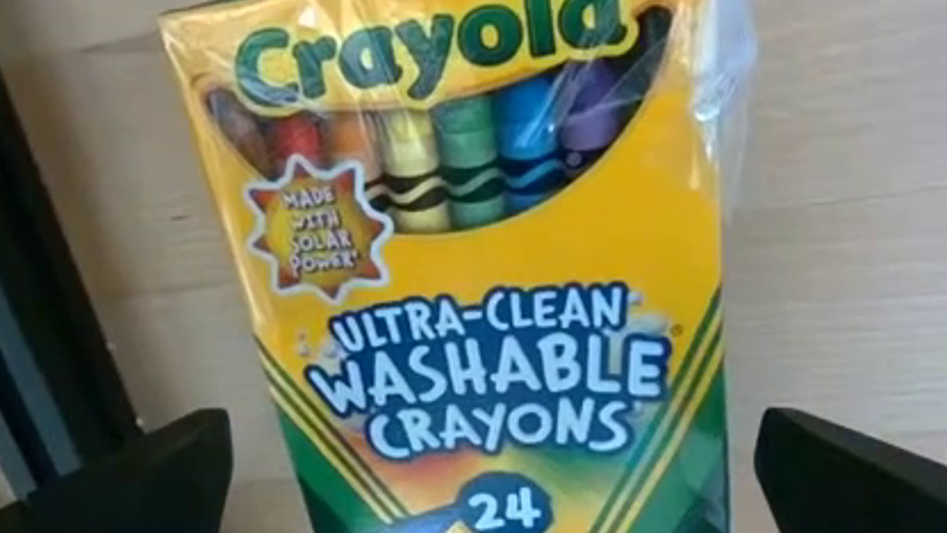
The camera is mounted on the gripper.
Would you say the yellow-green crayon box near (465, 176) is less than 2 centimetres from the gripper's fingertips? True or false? False
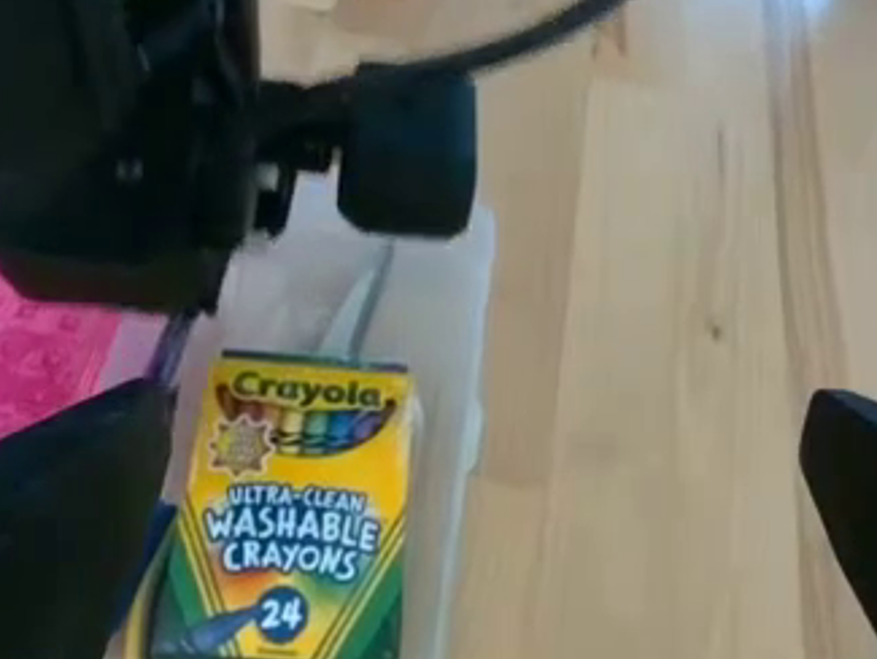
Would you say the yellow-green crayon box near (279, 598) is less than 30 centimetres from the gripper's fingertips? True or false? True
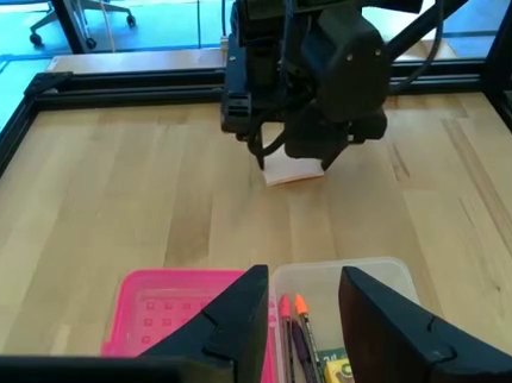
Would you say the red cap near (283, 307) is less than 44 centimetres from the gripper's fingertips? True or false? True
